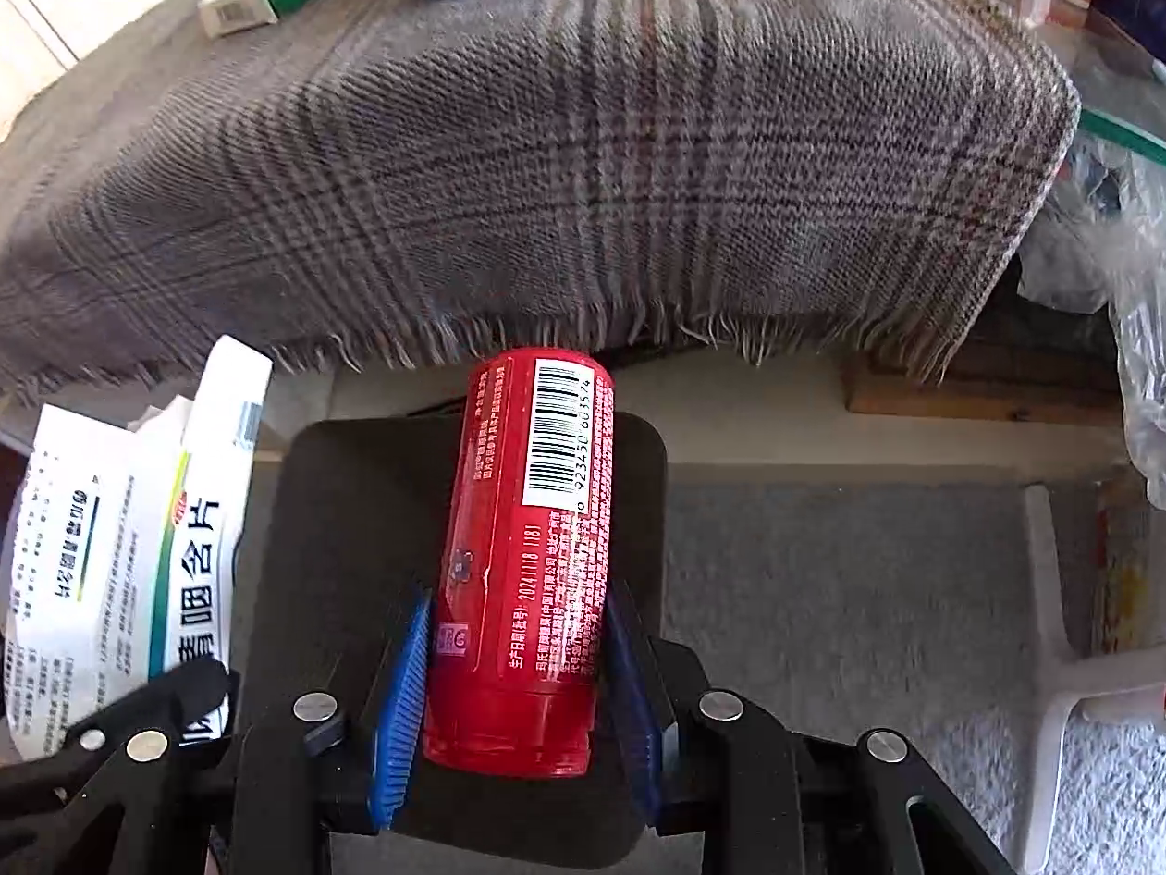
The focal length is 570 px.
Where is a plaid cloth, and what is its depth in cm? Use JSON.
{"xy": [761, 131], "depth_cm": 13.5}
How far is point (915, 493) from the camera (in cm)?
39.2
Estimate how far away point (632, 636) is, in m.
0.098
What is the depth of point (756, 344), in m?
0.232
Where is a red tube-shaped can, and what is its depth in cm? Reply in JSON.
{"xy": [524, 565], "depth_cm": 10.8}
